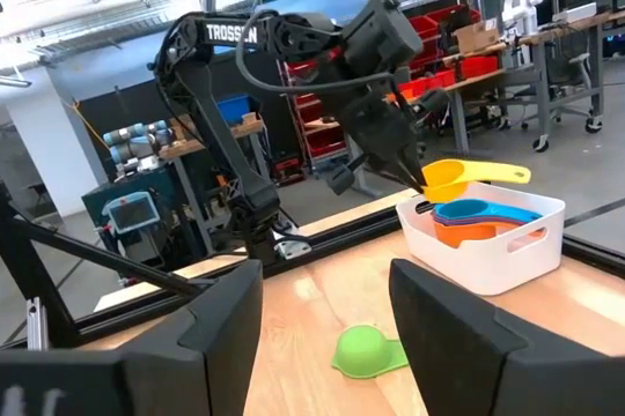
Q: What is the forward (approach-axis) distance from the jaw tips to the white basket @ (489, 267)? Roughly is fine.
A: That'd be 28 cm.
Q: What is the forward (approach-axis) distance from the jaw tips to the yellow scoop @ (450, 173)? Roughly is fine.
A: That'd be 38 cm.
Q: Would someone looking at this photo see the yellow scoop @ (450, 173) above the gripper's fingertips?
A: Yes.
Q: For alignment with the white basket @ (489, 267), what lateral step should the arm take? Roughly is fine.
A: For the white basket @ (489, 267): 22 cm to the right.
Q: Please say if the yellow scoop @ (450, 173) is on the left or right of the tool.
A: Easy: right.
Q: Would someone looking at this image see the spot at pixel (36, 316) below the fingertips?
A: Yes.
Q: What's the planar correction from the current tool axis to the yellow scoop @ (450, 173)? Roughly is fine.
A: The sideways and vertical offset from the gripper's axis to the yellow scoop @ (450, 173) is 20 cm to the right and 7 cm down.
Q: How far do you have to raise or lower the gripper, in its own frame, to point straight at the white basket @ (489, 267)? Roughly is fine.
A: For the arm to point straight at the white basket @ (489, 267), its up/down shift in the gripper's own frame is 16 cm down.
